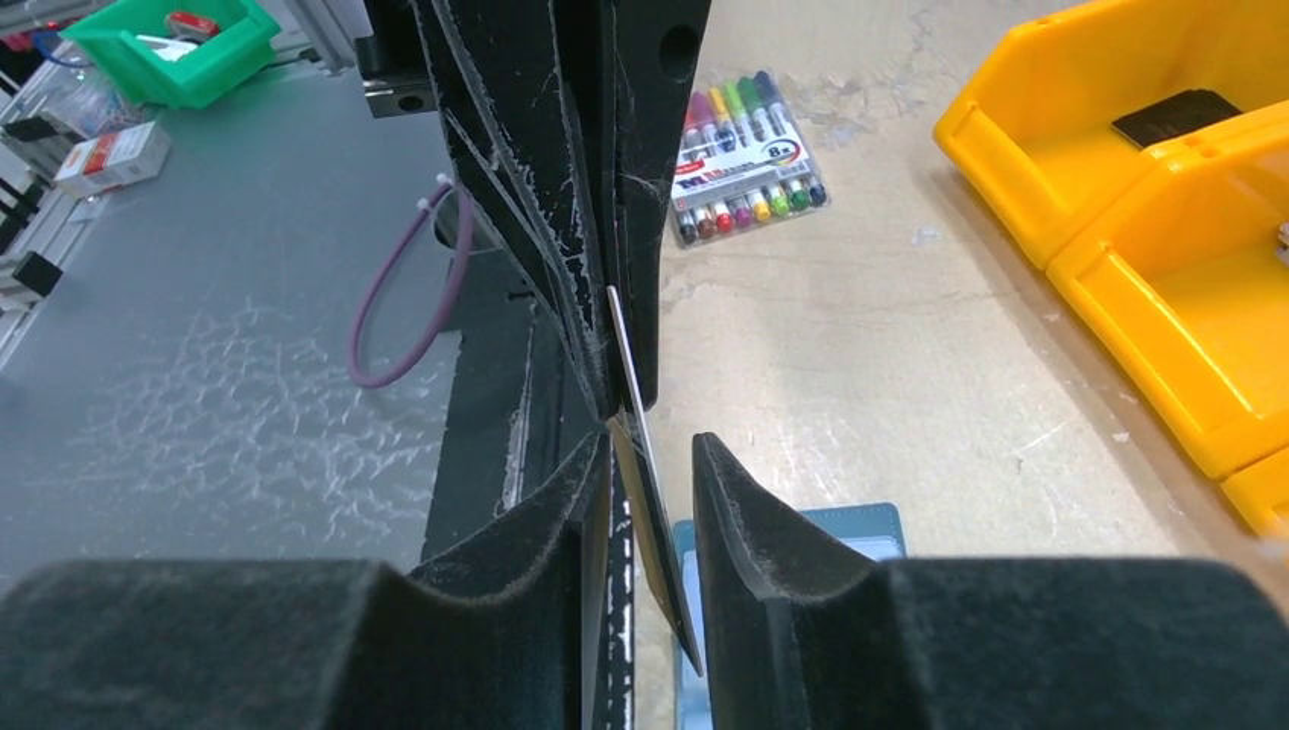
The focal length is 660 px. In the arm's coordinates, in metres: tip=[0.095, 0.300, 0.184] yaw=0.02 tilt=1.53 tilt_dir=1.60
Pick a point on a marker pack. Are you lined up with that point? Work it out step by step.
Marker pack: at (750, 181)
Going straight down, the gripper lands at: (649, 443)
Error right in the image ≈ 0.029 m
Error up in the image ≈ 0.276 m
Image right, in the arm's axes = (cos(yaw), sin(yaw)) = (cos(0.02), sin(0.02)) = (1.000, 0.020)
Image up, in the arm's axes = (-sin(yaw), cos(yaw)) = (-0.020, 1.000)
Move = error right × image right + error up × image up = 0.029 × (1.000, 0.020) + 0.276 × (-0.020, 1.000) = (0.023, 0.277) m
New position = tip + move = (0.095, 0.300) + (0.023, 0.277) = (0.118, 0.577) m
Length of the move = √(0.023² + 0.277²) = 0.278 m
Lined up (within 0.02 m)? 0.278 ≥ 0.02, so no
